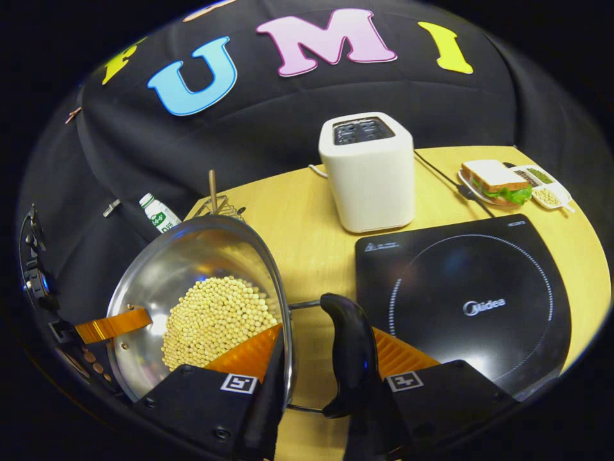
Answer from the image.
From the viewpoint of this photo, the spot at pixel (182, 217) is 765 millimeters away.
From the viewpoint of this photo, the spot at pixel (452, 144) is 562 millimeters away.
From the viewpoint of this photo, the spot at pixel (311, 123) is 576 millimeters away.
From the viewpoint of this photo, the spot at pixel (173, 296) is 212 millimeters away.
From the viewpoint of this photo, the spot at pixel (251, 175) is 714 millimeters away.
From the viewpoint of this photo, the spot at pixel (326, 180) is 497 millimeters away.
